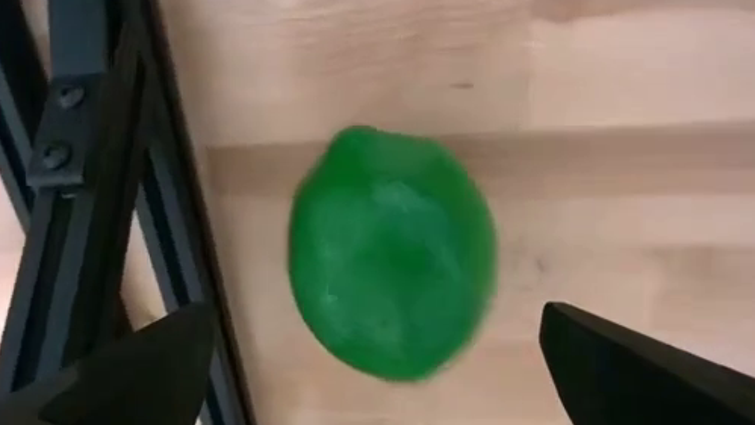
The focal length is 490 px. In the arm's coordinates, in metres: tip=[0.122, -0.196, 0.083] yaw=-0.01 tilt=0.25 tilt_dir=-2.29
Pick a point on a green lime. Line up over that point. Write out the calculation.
Green lime: pixel (392, 251)
Spot straight below the gripper: (387, 247)
Gap right in the picture ≈ 0.001 m
Gap up in the picture ≈ -0.001 m
Picture right, in the arm's axes = (cos(yaw), sin(yaw)) = (cos(-0.01), sin(-0.01)) = (1.000, -0.010)
Picture up, in the arm's axes = (-sin(yaw), cos(yaw)) = (0.010, 1.000)
Move = gap right × picture right + gap up × picture up = 0.001 × (1.000, -0.010) + (-0.001) × (0.010, 1.000) = (0.001, -0.001) m
New position = tip + move = (0.122, -0.196) + (0.001, -0.001) = (0.123, -0.197) m
Length of the move = √(0.001² + (-0.001)²) = 0.001 m
Lined up before the move (within 0.02 m)? 0.001 < 0.02, so yes
